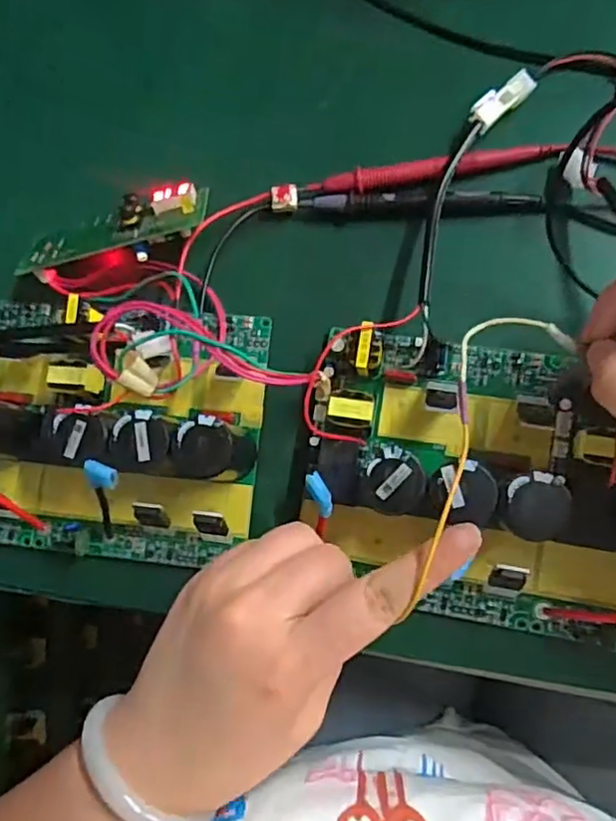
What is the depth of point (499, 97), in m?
0.323
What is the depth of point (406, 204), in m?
0.325
